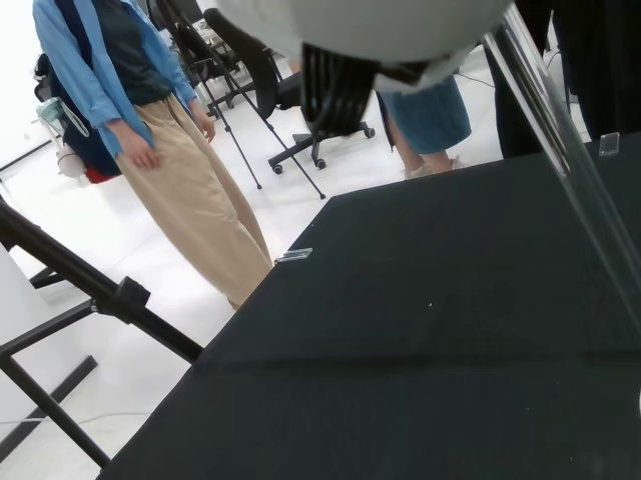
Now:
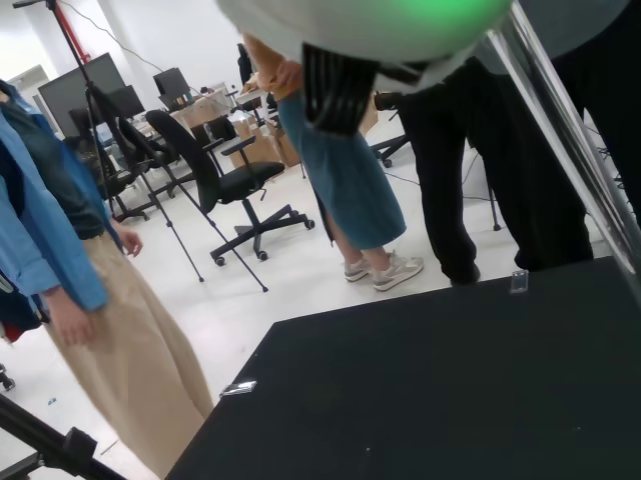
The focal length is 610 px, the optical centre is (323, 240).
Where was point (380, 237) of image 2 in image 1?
[443, 140]
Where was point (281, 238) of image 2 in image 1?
[340, 147]
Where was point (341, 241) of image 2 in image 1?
[401, 146]
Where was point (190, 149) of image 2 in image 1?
[250, 53]
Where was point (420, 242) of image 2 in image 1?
[487, 149]
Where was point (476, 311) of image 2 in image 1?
[557, 175]
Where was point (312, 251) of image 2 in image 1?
[372, 159]
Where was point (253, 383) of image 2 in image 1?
[309, 250]
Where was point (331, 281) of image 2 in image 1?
hidden
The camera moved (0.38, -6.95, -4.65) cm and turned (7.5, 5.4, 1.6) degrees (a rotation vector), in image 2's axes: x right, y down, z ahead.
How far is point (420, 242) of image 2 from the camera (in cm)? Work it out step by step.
In image 1: (487, 149)
Lens distortion: small
With the camera's turn undone = (487, 149) rotated by (-7.5, -5.4, -1.6) degrees = (424, 227)
Disparity in y = 227 − 242 = -15 px
Pixels from centre = 227 − 240 = -13 px
Depth = (focal length × move down − pixels from centre × move ahead) / disparity = (610 × (-6.95) − (-13) × (-4.65)) / (-15) = (-4239.5 − 60.45) / (-15) = -4299.95 / (-15) = 286.7 cm
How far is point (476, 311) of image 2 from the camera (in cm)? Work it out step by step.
In image 1: (557, 175)
Lens distortion: small
With the camera's turn undone = (557, 175) rotated by (-7.5, -5.4, -1.6) degrees = (491, 250)
Disparity in y = 250 − 311 = -61 px
Pixels from centre = 250 − 240 = 10 px
Depth = (focal length × move down − pixels from centre × move ahead) / disparity = (610 × (-6.95) − 10 × (-4.65)) / (-61) = (-4239.5 − (-46.5)) / (-61) = -4193 / (-61) = 68.7 cm
